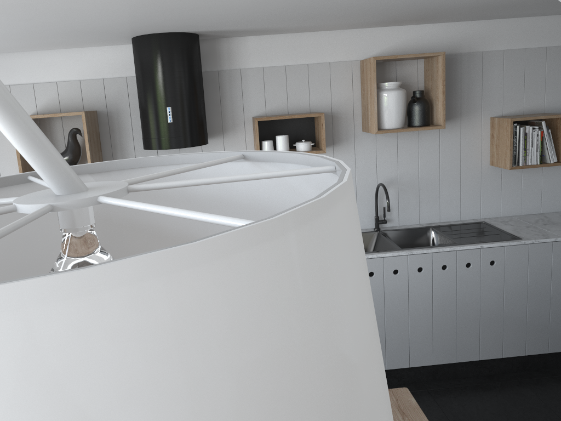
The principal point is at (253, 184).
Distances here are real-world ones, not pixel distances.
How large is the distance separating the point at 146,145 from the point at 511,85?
100 inches

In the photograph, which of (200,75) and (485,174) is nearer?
(200,75)

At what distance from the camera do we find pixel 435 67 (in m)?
3.16

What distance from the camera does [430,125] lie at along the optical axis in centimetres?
320

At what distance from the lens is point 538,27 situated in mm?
3353

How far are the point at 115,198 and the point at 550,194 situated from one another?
3966 millimetres

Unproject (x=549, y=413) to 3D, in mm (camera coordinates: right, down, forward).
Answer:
(1690, 1298, 2750)

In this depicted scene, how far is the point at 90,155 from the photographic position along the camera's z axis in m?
3.02

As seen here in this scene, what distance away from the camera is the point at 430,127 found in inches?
123

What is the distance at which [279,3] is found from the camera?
2189 millimetres

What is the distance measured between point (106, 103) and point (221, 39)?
2.90 ft

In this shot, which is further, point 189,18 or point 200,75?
point 200,75

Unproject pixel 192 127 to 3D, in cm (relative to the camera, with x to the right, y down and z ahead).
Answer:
(-37, -35, 294)

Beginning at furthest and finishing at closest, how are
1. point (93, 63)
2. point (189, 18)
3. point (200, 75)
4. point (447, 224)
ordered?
point (447, 224) > point (93, 63) > point (200, 75) > point (189, 18)

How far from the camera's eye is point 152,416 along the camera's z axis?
178mm

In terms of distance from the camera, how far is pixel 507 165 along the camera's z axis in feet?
10.7

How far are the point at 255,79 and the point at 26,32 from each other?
1435 mm

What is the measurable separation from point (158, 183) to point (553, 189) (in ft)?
12.9

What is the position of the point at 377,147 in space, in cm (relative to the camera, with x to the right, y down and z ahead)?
(88, -26, 342)

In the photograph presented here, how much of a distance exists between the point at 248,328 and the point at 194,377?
3 cm

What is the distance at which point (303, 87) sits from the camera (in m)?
3.31

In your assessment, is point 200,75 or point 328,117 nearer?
point 200,75

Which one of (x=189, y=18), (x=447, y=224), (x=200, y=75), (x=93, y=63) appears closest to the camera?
(x=189, y=18)
